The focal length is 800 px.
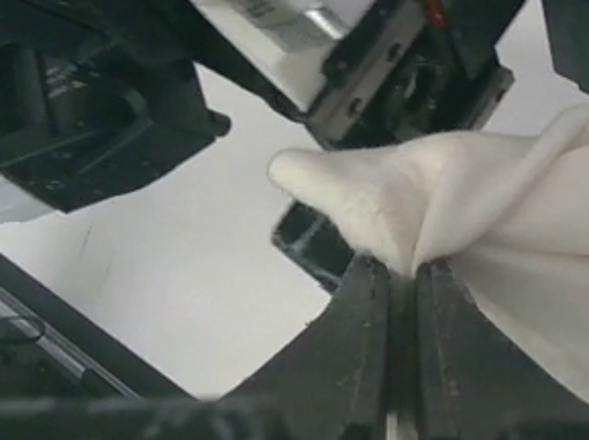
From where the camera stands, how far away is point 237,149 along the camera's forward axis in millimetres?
665

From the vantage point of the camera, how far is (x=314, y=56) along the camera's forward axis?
21.0 cm

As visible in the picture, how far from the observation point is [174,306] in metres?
0.686

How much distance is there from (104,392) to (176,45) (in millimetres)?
506

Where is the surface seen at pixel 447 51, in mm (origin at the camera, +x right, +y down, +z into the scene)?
(49, -54, 248)

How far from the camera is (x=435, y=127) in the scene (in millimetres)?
255

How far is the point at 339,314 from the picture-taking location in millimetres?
106

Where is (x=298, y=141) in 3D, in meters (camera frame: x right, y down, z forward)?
(0.004, -0.062, 0.625)

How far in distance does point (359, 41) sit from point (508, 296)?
0.094 metres

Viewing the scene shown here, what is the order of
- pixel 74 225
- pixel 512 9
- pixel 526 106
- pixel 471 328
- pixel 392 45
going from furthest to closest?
pixel 74 225 > pixel 526 106 > pixel 512 9 > pixel 392 45 > pixel 471 328

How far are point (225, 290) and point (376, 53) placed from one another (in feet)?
1.481

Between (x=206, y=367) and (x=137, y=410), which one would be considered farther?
(x=206, y=367)

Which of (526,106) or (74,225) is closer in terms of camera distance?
(526,106)

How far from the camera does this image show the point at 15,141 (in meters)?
0.298

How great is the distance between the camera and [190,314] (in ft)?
2.210

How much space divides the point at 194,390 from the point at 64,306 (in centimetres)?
17.8

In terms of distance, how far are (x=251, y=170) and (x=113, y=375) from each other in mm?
220

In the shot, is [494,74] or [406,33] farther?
[494,74]

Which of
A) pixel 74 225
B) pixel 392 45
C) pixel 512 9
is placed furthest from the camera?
pixel 74 225

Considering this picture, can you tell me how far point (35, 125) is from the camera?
298mm

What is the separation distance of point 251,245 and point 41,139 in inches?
14.01

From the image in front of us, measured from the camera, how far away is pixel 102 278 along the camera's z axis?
0.744m

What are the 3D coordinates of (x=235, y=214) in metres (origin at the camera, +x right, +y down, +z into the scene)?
(-0.046, -0.005, 0.658)
